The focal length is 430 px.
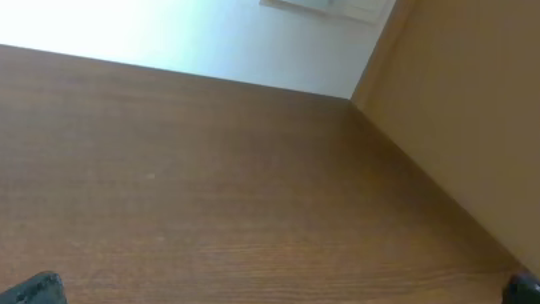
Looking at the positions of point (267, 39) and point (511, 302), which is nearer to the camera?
point (511, 302)

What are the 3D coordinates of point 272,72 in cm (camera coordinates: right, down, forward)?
(0.5, -13.2, 71.5)

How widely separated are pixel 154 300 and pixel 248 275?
8.0 centimetres

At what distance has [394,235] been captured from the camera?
474 millimetres

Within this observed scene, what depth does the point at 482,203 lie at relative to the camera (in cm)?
57.4

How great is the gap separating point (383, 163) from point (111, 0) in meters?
0.431

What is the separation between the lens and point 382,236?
463 mm

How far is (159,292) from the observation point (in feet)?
1.005

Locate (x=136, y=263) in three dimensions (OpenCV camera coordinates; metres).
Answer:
(-0.098, 0.082, 0.322)

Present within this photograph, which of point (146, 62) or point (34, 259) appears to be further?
point (146, 62)

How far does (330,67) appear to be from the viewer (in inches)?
29.81

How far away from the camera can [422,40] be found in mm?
684

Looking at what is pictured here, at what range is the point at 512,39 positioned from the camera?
0.551 metres

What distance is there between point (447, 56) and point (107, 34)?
1.599 feet

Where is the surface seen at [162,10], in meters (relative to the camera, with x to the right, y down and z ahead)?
(-0.147, -0.194, 0.585)

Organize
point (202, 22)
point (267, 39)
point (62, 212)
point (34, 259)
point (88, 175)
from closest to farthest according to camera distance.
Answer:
point (34, 259), point (62, 212), point (88, 175), point (202, 22), point (267, 39)

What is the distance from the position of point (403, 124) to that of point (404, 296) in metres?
0.370

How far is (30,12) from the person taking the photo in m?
0.526

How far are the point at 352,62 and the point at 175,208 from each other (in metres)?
0.493

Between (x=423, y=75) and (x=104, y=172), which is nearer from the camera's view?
(x=104, y=172)

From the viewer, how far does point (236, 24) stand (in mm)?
639

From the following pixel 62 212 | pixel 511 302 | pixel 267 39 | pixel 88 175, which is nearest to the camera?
pixel 511 302

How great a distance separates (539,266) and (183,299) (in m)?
0.428
